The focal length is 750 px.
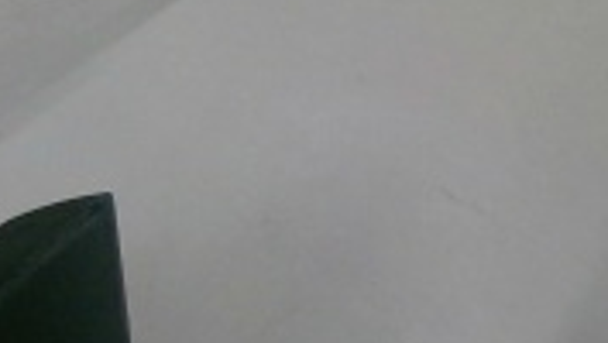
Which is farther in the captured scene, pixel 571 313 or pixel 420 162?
pixel 420 162

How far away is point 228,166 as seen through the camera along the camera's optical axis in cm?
17.1

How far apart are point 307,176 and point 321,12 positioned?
0.06m

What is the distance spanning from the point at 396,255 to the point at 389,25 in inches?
3.03

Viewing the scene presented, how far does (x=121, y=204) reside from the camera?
0.16m

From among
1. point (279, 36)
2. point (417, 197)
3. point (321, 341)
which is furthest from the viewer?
point (279, 36)

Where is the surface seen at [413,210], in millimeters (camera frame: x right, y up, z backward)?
(25, -9, -164)

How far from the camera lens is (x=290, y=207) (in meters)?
0.16

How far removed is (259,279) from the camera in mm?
152

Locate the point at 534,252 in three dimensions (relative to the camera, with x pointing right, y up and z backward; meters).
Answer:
(0.050, -0.018, -0.157)

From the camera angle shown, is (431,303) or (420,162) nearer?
(431,303)

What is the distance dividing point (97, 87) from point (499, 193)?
9.9 cm

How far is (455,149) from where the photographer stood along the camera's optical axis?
0.578 ft

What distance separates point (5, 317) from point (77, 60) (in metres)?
0.14

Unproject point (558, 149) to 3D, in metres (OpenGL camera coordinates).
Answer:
(0.063, 0.006, -0.177)

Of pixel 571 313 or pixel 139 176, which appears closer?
pixel 571 313

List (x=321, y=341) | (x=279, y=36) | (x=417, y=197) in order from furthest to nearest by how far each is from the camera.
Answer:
(x=279, y=36) > (x=417, y=197) > (x=321, y=341)

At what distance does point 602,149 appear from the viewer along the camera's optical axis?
0.583ft

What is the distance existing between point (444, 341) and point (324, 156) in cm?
5.3

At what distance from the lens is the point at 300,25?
20.4cm

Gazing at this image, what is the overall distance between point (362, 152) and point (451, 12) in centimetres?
6.3

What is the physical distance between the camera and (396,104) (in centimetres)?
18.6

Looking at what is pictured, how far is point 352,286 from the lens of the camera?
151mm
